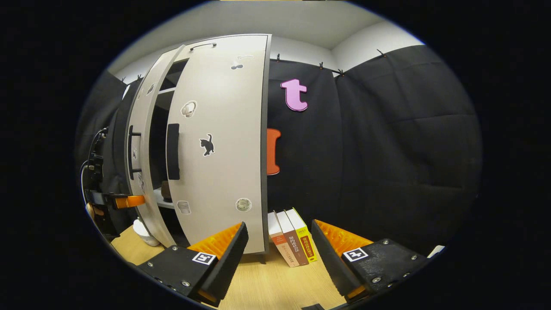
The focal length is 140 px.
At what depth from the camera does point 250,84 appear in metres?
0.342

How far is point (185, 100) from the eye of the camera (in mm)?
277

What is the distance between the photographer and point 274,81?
35.29 inches

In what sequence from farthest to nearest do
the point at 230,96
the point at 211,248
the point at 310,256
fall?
1. the point at 310,256
2. the point at 230,96
3. the point at 211,248

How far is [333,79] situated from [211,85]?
1.166 m

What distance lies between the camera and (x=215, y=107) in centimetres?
31.2

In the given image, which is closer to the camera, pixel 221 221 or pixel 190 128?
pixel 190 128

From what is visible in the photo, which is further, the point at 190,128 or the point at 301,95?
the point at 301,95

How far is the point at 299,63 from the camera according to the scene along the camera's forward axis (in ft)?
3.108

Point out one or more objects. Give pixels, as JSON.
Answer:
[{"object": "shoe cabinet", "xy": [206, 45]}, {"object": "wooden table", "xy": [267, 283]}]

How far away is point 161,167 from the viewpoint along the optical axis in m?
0.568

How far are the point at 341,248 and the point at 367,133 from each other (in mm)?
1003

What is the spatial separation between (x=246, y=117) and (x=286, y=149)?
1.936 feet

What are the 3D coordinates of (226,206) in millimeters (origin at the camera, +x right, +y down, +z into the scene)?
(-137, 152, 345)

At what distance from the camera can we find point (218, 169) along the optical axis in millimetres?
330

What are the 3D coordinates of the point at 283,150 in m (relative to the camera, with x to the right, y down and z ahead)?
(0.054, -0.060, 0.911)

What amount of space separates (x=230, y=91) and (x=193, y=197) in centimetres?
34.1

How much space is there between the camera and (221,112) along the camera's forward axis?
0.319 meters
